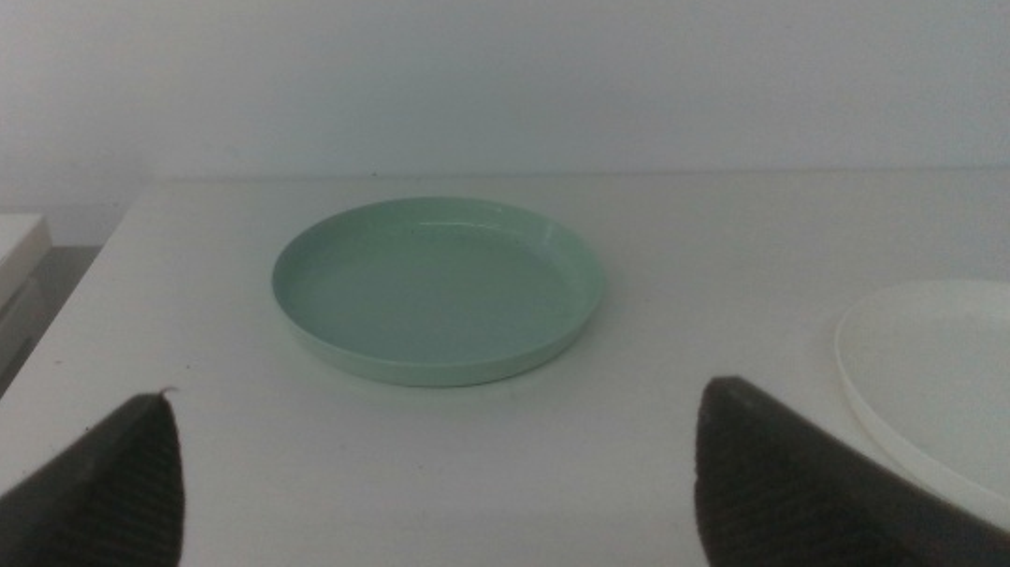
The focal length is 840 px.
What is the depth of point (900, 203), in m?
0.58
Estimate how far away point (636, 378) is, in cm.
41.2
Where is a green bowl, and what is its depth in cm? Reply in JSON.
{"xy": [434, 289], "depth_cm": 48.3}
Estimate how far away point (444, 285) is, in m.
0.49
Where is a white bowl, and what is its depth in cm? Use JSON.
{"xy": [936, 382], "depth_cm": 40.0}
